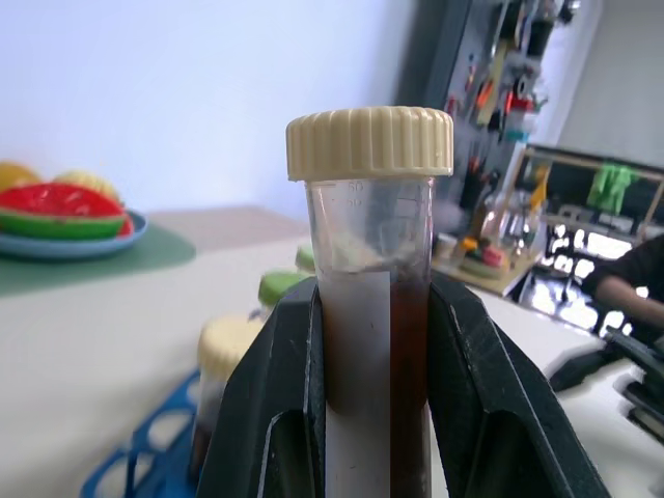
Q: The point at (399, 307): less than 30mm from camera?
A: No.
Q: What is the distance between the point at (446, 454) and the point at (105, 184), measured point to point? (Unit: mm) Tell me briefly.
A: The point at (105, 184) lies at a distance from the point at (446, 454) of about 603mm.
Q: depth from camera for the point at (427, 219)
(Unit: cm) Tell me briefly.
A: The point at (427, 219) sits 8.1cm from the camera.
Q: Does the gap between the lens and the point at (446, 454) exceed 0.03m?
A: Yes.
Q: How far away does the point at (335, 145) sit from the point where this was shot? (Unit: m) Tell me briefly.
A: The camera sees the point at (335, 145) at a depth of 0.072m.
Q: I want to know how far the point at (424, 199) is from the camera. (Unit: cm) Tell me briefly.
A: Measured from the camera, the point at (424, 199) is 7.9cm away.
